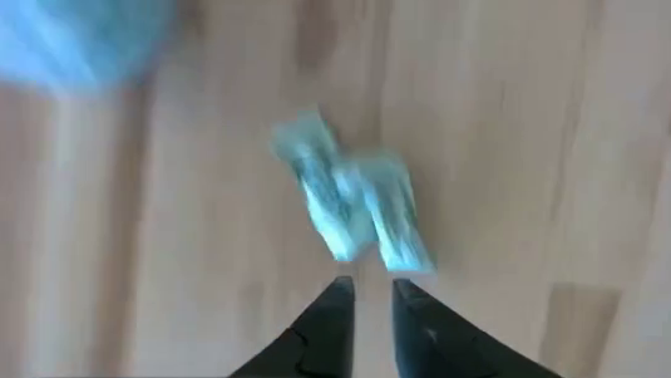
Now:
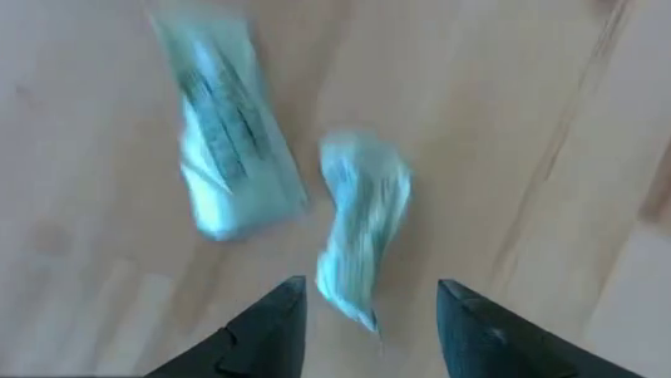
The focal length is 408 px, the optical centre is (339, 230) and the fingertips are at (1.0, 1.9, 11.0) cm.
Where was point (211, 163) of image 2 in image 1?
[327, 212]
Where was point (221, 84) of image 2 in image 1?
[317, 163]
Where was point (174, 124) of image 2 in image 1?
[299, 195]
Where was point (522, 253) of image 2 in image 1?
[572, 195]
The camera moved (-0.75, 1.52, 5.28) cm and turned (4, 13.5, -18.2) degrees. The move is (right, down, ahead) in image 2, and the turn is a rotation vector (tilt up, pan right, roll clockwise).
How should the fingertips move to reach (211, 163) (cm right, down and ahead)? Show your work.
Same point in image 1: (327, 212)
Lens distortion: small
Corrected for the turn = (327, 212) rotated by (-4, -13.5, 18.2) degrees = (232, 222)
Disparity in y = 222 - 163 = 59 px
Pixels from centre = 222 - 230 = -8 px
Depth = (focal length × move down - pixels from centre × move ahead) / disparity = (408 × 1.52 - (-8) × 5.28) / 59 = (620.16 - (-42.24)) / 59 = 662.4 / 59 = 11.2 cm
Right of the camera = (x - centre x) × depth / focal length = (211 - 339) × 11.2 / 408 = -3.5 cm
Down from the camera = (y - centre y) × depth / focal length = (163 - 230) × 11.2 / 408 = -1.8 cm
Offset = (right, down, depth) - fingertips = (-3.5, -1.8, 11.2) - (1.0, 1.9, 11.0) = (-4.5, -3.7, 0.2) cm
Between the fingers? no
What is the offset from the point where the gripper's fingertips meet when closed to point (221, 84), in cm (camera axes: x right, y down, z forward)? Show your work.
Same point in image 1: (317, 163)
Lens distortion: small
Corrected for the turn = (317, 163) rotated by (-4, -13.5, 18.2) degrees = (238, 171)
Disparity in y = 171 - 84 = 87 px
Pixels from centre = 171 - 230 = -59 px
Depth = (focal length × move down - pixels from centre × move ahead) / disparity = (408 × 1.52 - (-59) × 5.28) / 87 = (620.16 - (-311.52)) / 87 = 931.68 / 87 = 10.7 cm
Right of the camera = (x - centre x) × depth / focal length = (221 - 339) × 10.7 / 408 = -3.1 cm
Down from the camera = (y - centre y) × depth / focal length = (84 - 230) × 10.7 / 408 = -3.8 cm
Offset = (right, down, depth) - fingertips = (-3.1, -3.8, 10.7) - (1.0, 1.9, 11.0) = (-4.1, -5.7, -0.3) cm
Between the fingers? no
